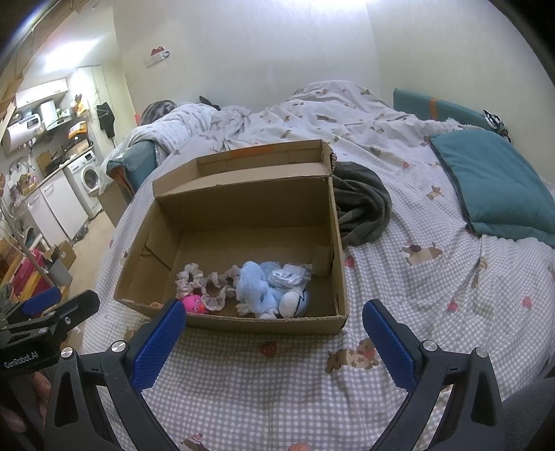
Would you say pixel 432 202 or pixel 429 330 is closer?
pixel 429 330

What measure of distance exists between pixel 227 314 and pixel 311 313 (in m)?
0.118

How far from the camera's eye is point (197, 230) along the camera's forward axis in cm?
38.0

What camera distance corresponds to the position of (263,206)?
0.319 meters

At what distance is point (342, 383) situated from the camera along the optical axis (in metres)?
0.175

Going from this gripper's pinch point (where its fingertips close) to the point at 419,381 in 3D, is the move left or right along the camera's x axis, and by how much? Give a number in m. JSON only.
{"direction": "right", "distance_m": 0.046}

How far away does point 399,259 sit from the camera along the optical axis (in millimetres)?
297

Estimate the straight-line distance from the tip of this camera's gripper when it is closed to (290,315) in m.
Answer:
0.101

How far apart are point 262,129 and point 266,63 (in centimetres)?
83.6

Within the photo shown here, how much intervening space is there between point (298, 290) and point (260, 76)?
1.669m

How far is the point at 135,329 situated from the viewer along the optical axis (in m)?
0.268

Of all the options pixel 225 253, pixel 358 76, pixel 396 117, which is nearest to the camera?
pixel 225 253

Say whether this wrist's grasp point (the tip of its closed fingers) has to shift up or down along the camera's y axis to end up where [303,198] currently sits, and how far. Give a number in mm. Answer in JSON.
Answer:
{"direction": "up", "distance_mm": 96}

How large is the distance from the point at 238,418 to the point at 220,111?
1.541m

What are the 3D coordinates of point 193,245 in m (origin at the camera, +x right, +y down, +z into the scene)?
(-0.153, 0.009, 0.373)

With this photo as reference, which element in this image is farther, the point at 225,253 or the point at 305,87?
the point at 305,87

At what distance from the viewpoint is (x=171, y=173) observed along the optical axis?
366 mm

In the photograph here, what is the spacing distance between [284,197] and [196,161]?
0.279m

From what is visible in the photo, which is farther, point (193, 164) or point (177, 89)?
point (177, 89)

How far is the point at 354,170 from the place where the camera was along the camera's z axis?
0.374 m

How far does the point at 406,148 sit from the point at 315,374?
2.489ft

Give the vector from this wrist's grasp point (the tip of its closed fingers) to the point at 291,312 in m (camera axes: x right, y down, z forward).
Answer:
(0.015, 0.040, 0.090)

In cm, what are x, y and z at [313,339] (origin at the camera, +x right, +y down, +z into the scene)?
(4.7, 12.1, 24.0)

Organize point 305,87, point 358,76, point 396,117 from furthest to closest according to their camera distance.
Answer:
1. point 358,76
2. point 305,87
3. point 396,117

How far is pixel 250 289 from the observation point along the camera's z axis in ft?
0.725

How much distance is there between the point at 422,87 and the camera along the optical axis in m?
0.854

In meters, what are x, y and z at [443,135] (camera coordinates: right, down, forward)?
(0.619, -0.387, 0.533)
